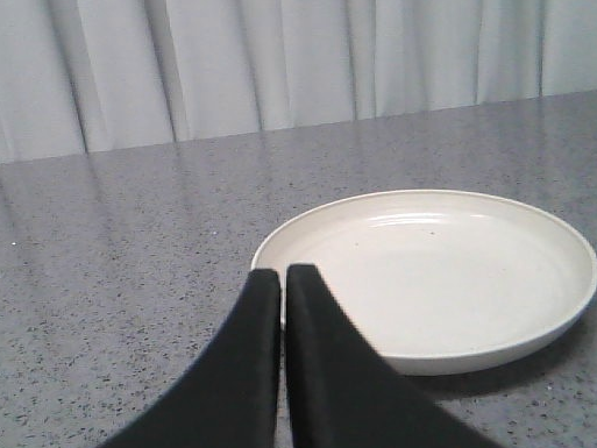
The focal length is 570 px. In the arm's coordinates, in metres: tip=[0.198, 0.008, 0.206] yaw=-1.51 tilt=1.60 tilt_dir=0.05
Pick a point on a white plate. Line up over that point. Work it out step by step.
White plate: at (457, 281)
Spot straight below the gripper: below the picture
Gap right in the picture ≈ 0.097 m
Gap up in the picture ≈ 0.200 m
Picture right, in the arm's axes = (cos(yaw), sin(yaw)) = (cos(-1.51), sin(-1.51)) = (0.061, -0.998)
Picture up, in the arm's axes = (-sin(yaw), cos(yaw)) = (0.998, 0.061)
Move = gap right * picture right + gap up * picture up = 0.097 * (0.061, -0.998) + 0.200 * (0.998, 0.061) = (0.206, -0.085) m
Target = tip + move = (0.198, 0.008) + (0.206, -0.085) = (0.404, -0.077) m
Length of the move = sqrt(0.206^2 + (-0.085)^2) = 0.223 m
Lined up before moving (within 0.02 m)? 0.223 >= 0.02, so no
